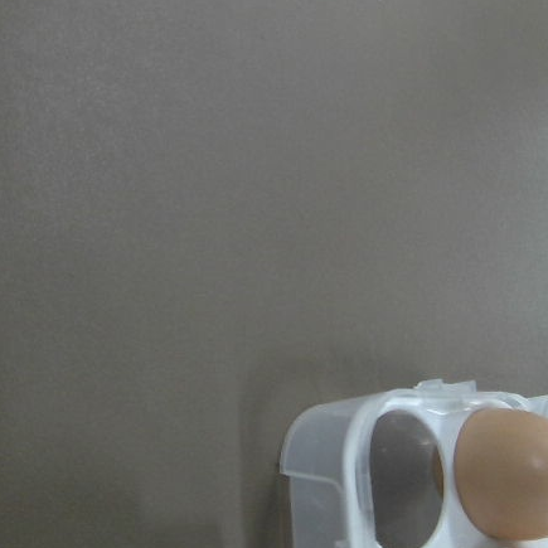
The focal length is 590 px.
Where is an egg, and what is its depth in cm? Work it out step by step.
Position in the image: (523, 473)
Opposite edges: (523, 411), (523, 539)
Apparent size = 539 - 411 = 128 px
True size ≈ 4.0 cm
Distance from the camera = focal length * true size / apparent size = 590 * 4.0 / 128 = 18.4 cm
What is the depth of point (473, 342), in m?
0.27
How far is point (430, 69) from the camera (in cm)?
30.4
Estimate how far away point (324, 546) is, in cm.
16.8
